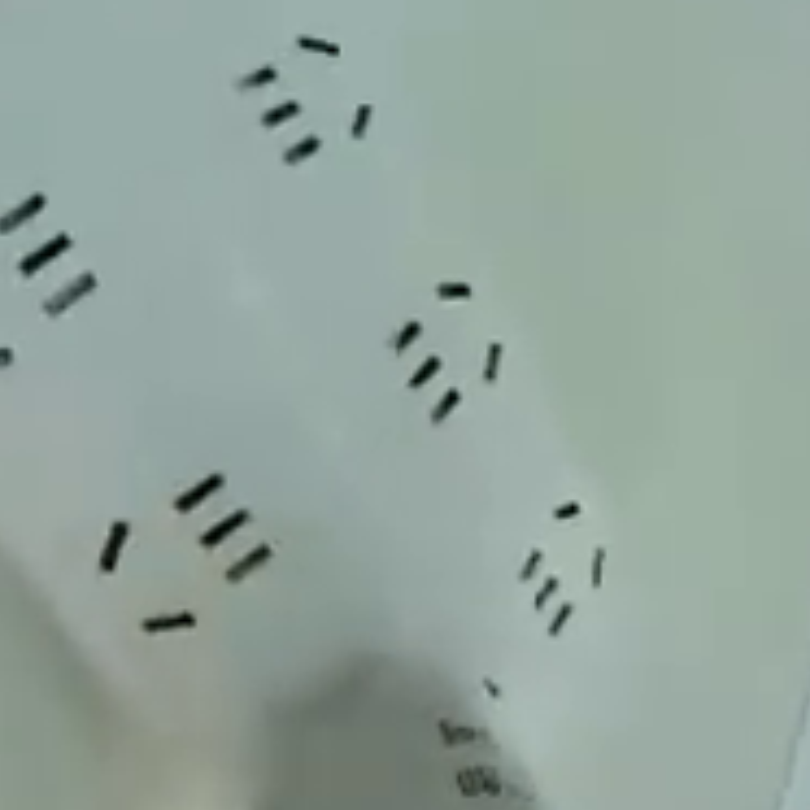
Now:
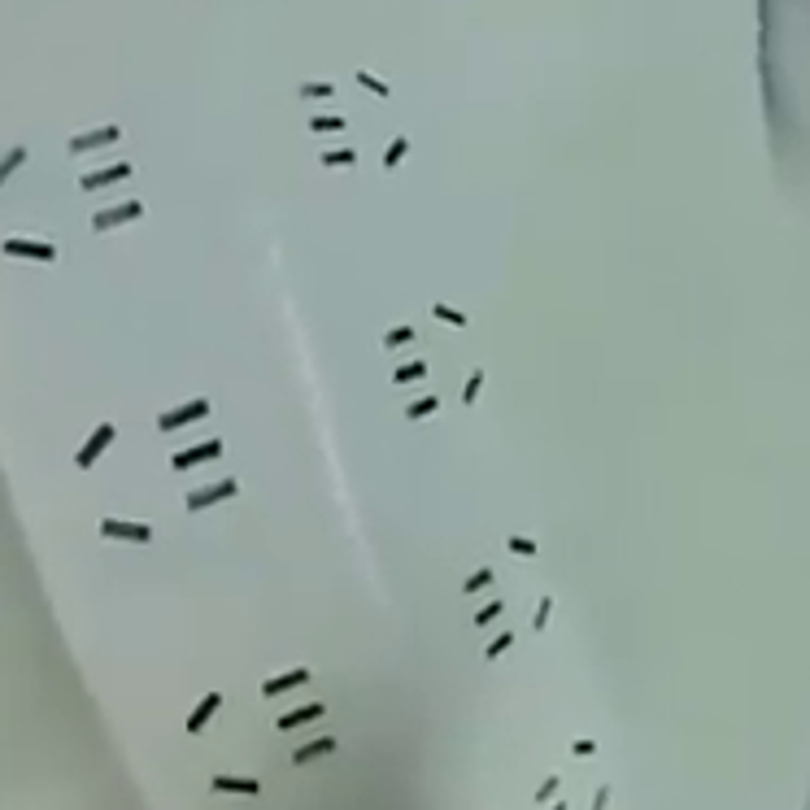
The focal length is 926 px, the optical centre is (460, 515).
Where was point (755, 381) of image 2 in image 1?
[711, 92]
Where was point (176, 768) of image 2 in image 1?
[99, 614]
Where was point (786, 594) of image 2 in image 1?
[779, 323]
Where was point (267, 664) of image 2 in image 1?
[175, 476]
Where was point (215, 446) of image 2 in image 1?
[62, 241]
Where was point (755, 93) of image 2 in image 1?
out of view
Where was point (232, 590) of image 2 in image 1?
[119, 392]
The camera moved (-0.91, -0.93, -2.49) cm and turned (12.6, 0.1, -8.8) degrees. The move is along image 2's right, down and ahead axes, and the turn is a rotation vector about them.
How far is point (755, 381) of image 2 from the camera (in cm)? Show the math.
Same point in image 1: (711, 92)
Lens distortion: too large to triangulate
Depth: about 25.1 cm
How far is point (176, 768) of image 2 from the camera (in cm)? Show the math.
Same point in image 1: (99, 614)
Lens distortion: too large to triangulate
Depth: about 14.6 cm
